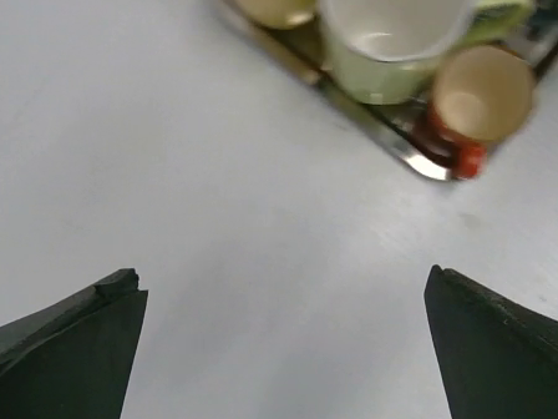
Prompt: depth from camera for point (248, 186)
(in mm)
Response: about 376 millimeters

Prompt: Which is closest to the camera between point (477, 71) and point (289, 130)?
Response: point (477, 71)

Prompt: Let me know the depth of point (81, 198). (in mm)
Response: about 391 millimeters

